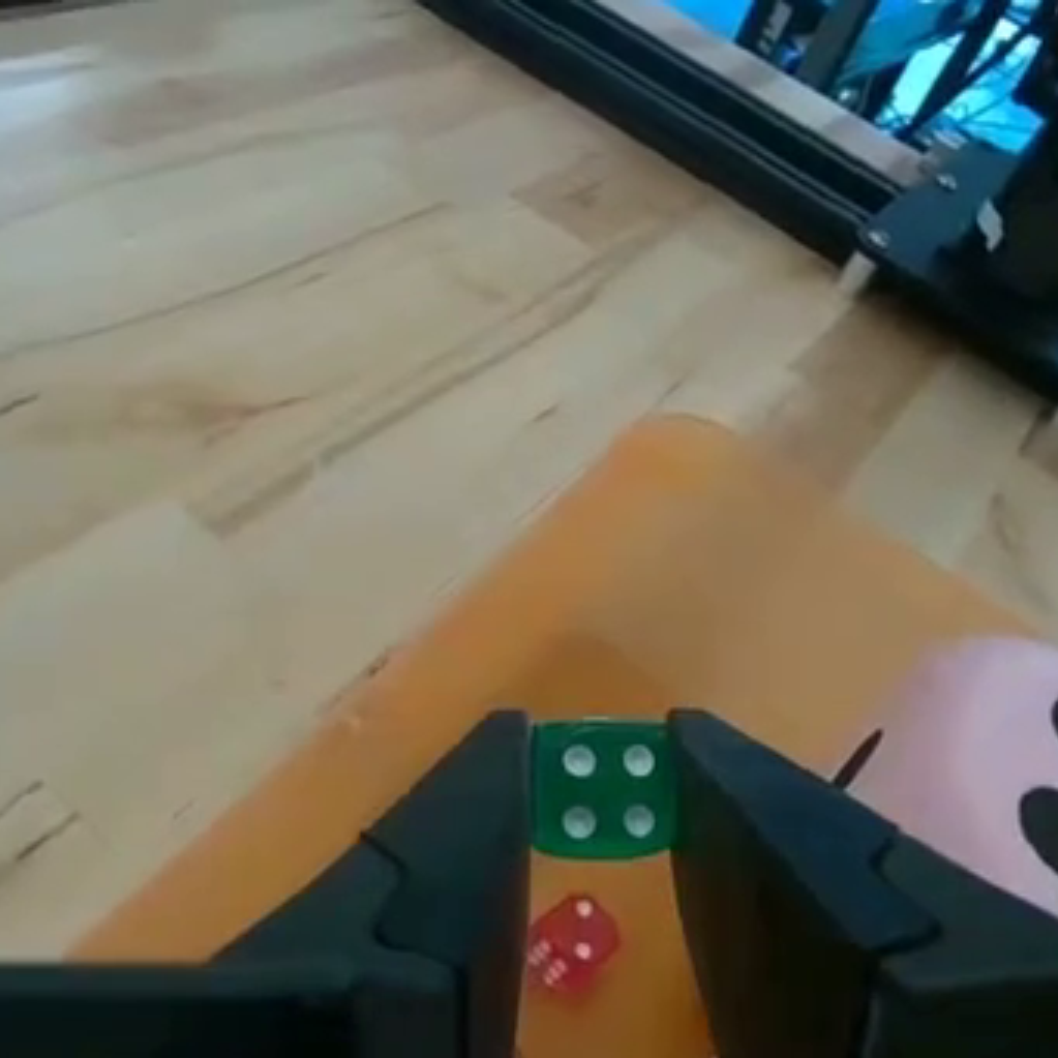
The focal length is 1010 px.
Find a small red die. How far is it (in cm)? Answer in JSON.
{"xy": [575, 932], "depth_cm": 19.9}
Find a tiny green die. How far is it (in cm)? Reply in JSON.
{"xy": [603, 771], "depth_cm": 10.0}
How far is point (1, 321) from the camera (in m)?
0.275
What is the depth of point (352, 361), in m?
0.308
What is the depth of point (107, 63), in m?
0.379
